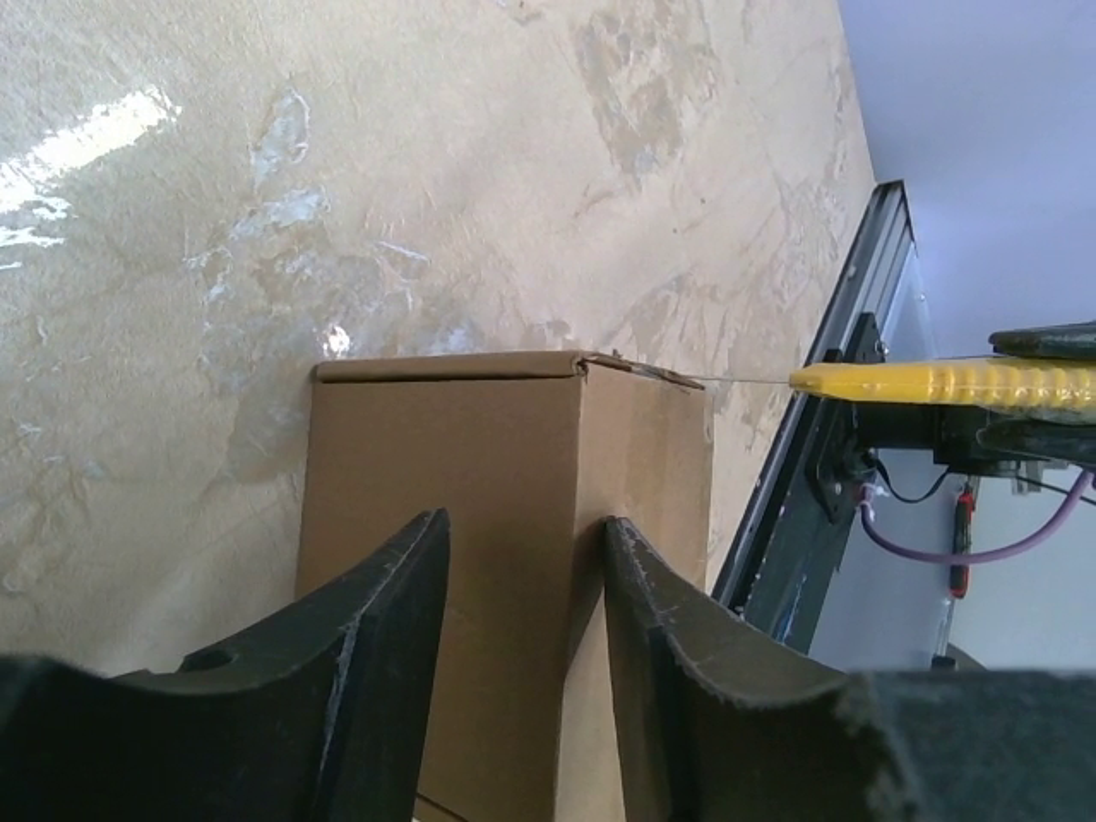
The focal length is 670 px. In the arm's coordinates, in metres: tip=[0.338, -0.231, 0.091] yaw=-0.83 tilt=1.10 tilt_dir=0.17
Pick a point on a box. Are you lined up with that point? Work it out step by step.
Box: at (538, 444)
Spot straight below the gripper: (522, 526)
Gap right in the image ≈ -0.002 m
Gap up in the image ≈ 0.018 m
Image right, in the arm's axes = (cos(yaw), sin(yaw)) = (cos(-0.83), sin(-0.83)) = (0.675, -0.738)
Image up, in the arm's axes = (-sin(yaw), cos(yaw)) = (0.738, 0.675)
Move = gap right × image right + gap up × image up = -0.002 × (0.675, -0.738) + 0.018 × (0.738, 0.675) = (0.012, 0.014) m
New position = tip + move = (0.338, -0.231) + (0.012, 0.014) = (0.350, -0.217) m
Distance to move = √(0.012² + 0.014²) = 0.018 m
Lined up (within 0.02 m)? 0.018 < 0.02, so yes
